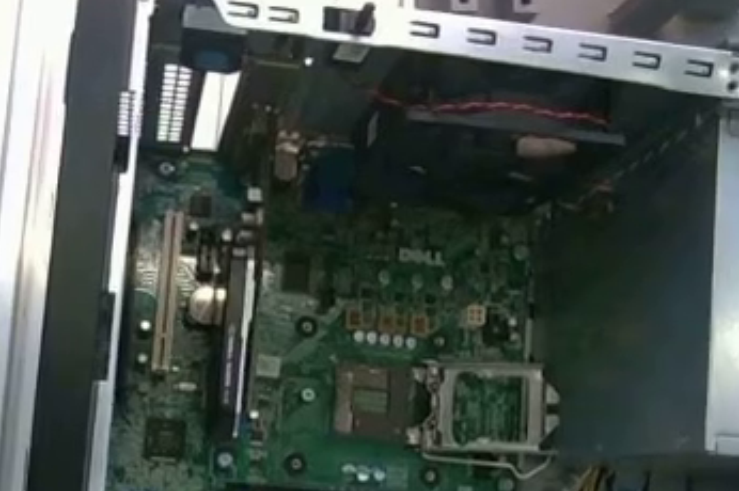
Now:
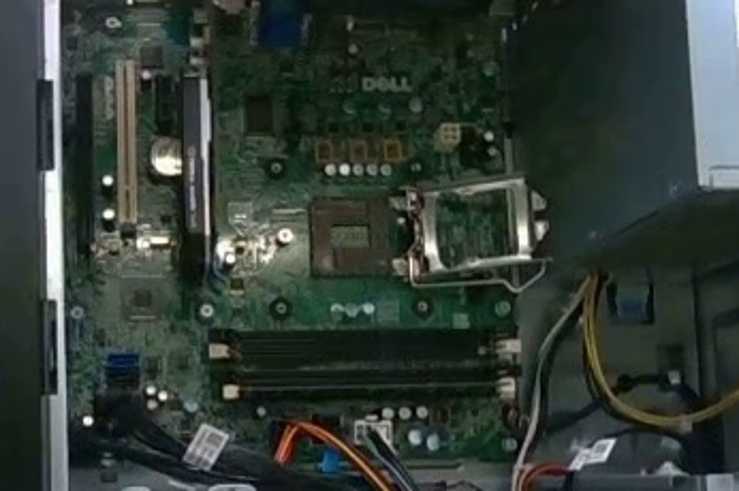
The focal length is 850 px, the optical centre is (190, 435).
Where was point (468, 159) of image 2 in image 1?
[490, 338]
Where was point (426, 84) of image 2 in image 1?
[458, 260]
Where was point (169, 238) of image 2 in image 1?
[198, 384]
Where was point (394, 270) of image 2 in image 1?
[407, 438]
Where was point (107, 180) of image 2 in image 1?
[145, 325]
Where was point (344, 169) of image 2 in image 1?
[372, 337]
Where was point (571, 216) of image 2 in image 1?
[581, 420]
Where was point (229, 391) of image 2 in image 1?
out of view
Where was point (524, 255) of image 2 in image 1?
[532, 445]
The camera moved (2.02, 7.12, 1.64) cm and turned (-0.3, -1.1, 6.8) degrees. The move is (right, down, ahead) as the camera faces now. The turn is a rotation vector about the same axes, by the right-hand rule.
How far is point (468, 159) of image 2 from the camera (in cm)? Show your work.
In image 1: (490, 338)
Lens distortion: small
With the camera's turn undone = (490, 338) rotated by (0.3, 1.1, -6.8) degrees = (495, 297)
Shift in y = 297 - 159 = 138 px
Pixels from centre = 297 - 435 = -138 px
Depth = (focal length * move down - pixels from centre * move ahead) / shift = (850 * 7.12 - (-138) * 1.64) / 138 = (6052 - (-226.32)) / 138 = 6278.32 / 138 = 45.5 cm
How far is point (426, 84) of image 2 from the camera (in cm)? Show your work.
In image 1: (458, 260)
Lens distortion: small
With the camera's turn undone = (458, 260) rotated by (0.3, 1.1, -6.8) degrees = (453, 223)
Shift in y = 223 - 84 = 139 px
Pixels from centre = 223 - 435 = -212 px
Depth = (focal length * move down - pixels from centre * move ahead) / shift = (850 * 7.12 - (-212) * 1.64) / 139 = (6052 - (-347.68)) / 139 = 6399.68 / 139 = 46.0 cm
